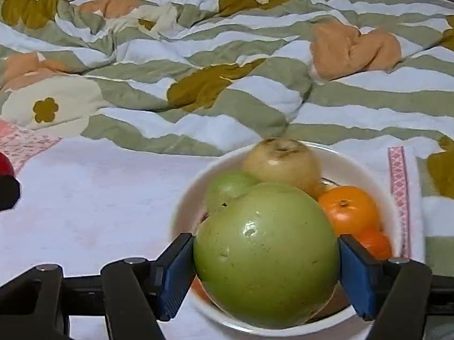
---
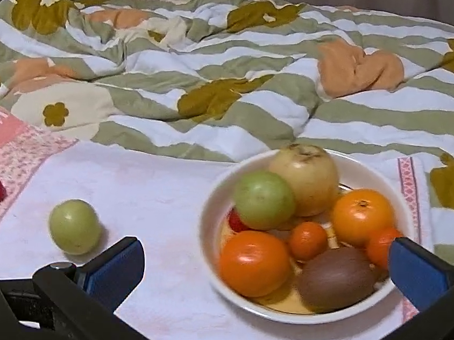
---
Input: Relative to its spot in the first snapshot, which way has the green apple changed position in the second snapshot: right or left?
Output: left
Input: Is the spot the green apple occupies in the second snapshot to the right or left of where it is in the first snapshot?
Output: left
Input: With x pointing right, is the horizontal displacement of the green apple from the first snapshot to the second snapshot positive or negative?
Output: negative
